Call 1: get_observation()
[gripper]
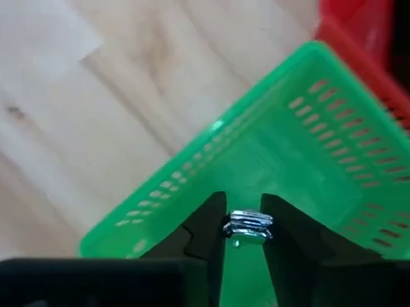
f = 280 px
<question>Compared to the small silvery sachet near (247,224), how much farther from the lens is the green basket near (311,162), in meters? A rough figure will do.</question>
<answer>0.10 m</answer>
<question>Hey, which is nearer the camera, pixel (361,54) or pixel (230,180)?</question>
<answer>pixel (361,54)</answer>
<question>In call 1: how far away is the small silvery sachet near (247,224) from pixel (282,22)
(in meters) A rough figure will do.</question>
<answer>0.17 m</answer>
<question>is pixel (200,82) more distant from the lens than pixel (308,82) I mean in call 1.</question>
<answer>yes</answer>
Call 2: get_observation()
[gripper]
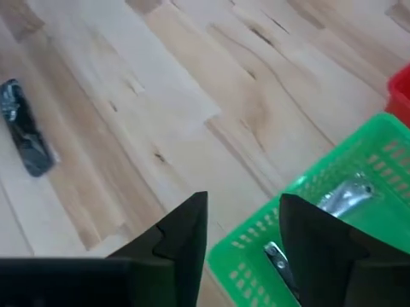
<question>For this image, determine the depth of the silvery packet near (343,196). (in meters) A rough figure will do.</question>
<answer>0.21 m</answer>
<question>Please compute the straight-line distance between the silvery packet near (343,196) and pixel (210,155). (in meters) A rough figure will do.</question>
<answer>0.12 m</answer>
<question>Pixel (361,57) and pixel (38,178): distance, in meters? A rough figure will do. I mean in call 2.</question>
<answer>0.33 m</answer>
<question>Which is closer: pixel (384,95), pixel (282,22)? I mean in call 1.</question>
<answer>pixel (384,95)</answer>
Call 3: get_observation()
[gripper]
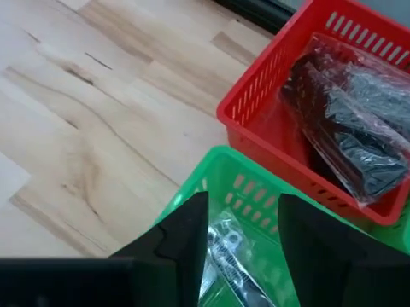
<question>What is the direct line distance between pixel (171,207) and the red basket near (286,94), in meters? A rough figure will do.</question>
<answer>0.14 m</answer>
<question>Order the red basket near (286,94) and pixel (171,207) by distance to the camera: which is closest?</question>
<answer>pixel (171,207)</answer>
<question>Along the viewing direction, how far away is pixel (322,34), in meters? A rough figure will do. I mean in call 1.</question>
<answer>0.15 m</answer>
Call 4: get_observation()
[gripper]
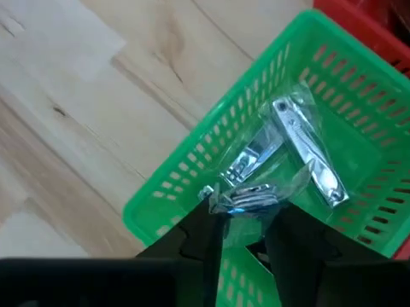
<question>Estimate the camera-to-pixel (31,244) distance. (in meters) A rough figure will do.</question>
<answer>0.20 m</answer>
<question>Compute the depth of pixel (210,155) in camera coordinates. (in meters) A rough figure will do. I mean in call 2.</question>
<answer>0.25 m</answer>
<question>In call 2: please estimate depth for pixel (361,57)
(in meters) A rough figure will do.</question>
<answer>0.25 m</answer>
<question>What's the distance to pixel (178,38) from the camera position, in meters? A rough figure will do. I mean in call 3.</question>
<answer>0.26 m</answer>
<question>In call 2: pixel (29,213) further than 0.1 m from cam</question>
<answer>yes</answer>
